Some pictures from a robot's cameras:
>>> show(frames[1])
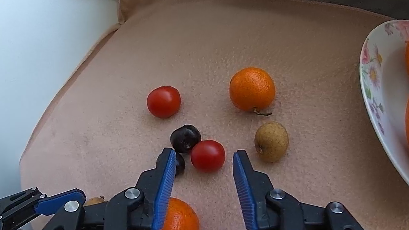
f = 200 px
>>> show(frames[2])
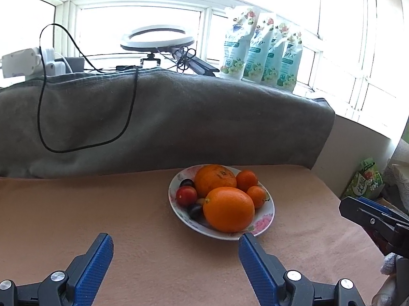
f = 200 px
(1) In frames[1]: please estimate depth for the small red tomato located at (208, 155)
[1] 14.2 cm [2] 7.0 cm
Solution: [1]
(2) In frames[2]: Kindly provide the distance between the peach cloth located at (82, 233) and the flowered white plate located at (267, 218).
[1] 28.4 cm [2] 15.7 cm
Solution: [1]
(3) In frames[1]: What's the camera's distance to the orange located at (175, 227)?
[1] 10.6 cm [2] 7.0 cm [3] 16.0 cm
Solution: [1]
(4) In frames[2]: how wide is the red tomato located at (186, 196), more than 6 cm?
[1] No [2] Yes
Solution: [1]
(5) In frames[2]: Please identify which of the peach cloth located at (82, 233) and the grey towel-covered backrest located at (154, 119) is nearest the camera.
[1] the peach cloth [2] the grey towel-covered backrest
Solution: [1]
